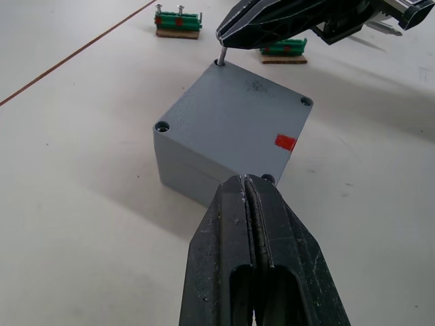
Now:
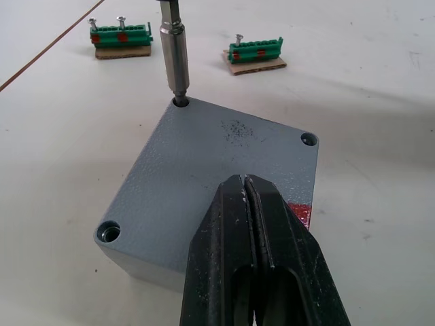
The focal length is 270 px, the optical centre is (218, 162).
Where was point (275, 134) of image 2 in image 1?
[282, 93]
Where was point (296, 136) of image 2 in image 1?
[297, 98]
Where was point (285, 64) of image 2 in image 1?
[306, 61]
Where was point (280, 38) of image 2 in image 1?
[305, 39]
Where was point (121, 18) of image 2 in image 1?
[180, 6]
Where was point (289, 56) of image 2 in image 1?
[310, 55]
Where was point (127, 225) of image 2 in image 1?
[174, 126]
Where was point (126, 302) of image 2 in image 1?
[157, 198]
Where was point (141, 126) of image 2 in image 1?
[183, 88]
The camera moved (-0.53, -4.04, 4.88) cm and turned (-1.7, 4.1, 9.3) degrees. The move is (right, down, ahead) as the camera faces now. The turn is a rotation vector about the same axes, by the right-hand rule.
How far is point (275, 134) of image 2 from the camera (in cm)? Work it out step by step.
Same point in image 1: (282, 93)
Lens distortion: small
Without the rotation = (282, 93) rotated by (1.7, -4.1, -9.3) degrees = (250, 77)
Disparity in y = 77 - 134 = -57 px
Pixels from centre = 77 - 162 = -85 px
Depth = (focal length × move down - pixels from centre × move ahead) / disparity = (270 × (-4.04) - (-85) × 4.88) / (-57) = (-1090.8 - (-414.8)) / (-57) = -676 / (-57) = 11.9 cm
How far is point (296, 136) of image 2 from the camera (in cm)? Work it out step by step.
Same point in image 1: (297, 98)
Lens distortion: small
Without the rotation = (297, 98) rotated by (1.7, -4.1, -9.3) degrees = (265, 80)
Disparity in y = 80 - 136 = -56 px
Pixels from centre = 80 - 162 = -82 px
Depth = (focal length × move down - pixels from centre × move ahead) / disparity = (270 × (-4.04) - (-82) × 4.88) / (-56) = (-1090.8 - (-400.16)) / (-56) = -690.64 / (-56) = 12.3 cm
